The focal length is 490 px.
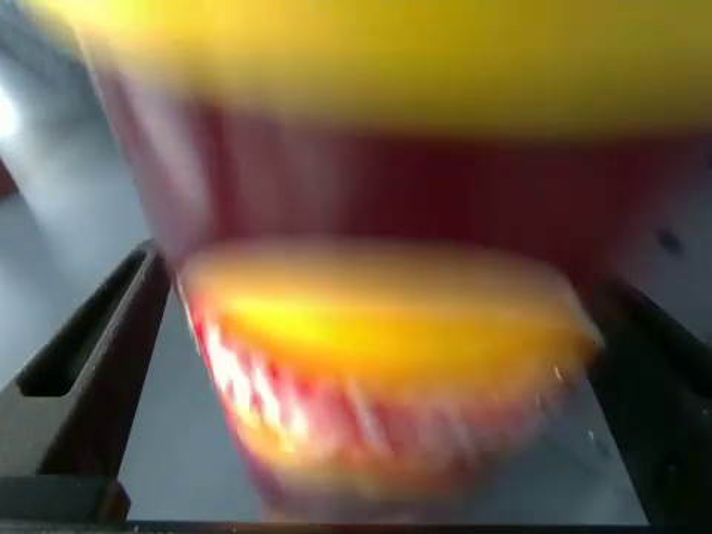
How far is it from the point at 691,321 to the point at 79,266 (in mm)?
317

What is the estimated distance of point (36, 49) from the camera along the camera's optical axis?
0.391 metres

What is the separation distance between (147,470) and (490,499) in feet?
0.510

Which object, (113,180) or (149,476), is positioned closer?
(149,476)

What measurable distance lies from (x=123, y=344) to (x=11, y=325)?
241mm

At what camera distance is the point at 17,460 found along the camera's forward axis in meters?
0.064

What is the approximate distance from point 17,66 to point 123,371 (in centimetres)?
51.0

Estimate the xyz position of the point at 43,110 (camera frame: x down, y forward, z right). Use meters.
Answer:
(-0.137, 0.405, -0.273)

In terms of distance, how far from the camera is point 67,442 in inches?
2.72

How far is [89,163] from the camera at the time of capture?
36.4cm

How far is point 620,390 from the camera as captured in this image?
0.094m

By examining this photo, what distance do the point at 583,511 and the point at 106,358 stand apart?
0.727 feet

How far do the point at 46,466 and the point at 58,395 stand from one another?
1.8cm

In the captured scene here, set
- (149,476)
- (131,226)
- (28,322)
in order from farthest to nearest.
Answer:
(131,226), (28,322), (149,476)

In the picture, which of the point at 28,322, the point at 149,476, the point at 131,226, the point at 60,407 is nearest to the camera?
the point at 60,407

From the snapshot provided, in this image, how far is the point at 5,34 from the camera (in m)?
0.425

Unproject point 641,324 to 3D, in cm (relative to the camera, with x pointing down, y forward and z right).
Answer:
(1.1, 9.4, 5.4)

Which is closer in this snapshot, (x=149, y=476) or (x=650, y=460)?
(x=650, y=460)

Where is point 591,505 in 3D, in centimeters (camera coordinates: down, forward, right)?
(10.7, 22.2, 10.5)

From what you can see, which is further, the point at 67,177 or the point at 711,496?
the point at 67,177

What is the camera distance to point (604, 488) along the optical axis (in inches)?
8.85

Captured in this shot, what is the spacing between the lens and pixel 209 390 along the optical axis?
241 millimetres

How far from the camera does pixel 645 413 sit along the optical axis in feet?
0.284
